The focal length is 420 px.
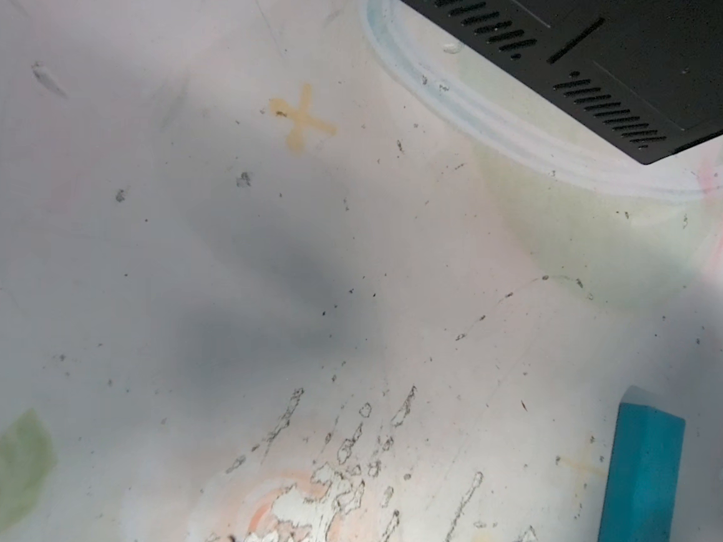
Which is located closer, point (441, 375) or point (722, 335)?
point (441, 375)

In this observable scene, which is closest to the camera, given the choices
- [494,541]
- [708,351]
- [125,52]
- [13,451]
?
[13,451]

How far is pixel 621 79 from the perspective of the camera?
174mm

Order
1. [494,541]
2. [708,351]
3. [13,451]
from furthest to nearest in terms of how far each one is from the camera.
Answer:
1. [708,351]
2. [494,541]
3. [13,451]

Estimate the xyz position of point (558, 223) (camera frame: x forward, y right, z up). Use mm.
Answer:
(192, 91, 20)

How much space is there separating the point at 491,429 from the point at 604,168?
0.132 metres

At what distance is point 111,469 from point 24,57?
4.48 inches

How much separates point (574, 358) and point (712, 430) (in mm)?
110

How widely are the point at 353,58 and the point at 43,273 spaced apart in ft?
0.401

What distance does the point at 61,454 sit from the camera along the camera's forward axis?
120mm

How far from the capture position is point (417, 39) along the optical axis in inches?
6.91

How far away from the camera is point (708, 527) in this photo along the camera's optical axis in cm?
20.9

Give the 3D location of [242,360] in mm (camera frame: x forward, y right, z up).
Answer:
(139, -39, -28)

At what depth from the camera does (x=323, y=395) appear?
14.7 centimetres

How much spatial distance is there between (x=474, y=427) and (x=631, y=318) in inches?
4.07

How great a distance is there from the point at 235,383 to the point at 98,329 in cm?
4.2

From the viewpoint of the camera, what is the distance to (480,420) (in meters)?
0.167

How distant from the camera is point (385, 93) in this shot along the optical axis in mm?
168

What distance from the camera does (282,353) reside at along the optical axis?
0.144 meters

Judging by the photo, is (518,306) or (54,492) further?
(518,306)

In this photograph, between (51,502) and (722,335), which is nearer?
(51,502)

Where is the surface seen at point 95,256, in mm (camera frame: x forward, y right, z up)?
(129, -78, 3)

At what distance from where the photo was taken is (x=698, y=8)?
141 mm
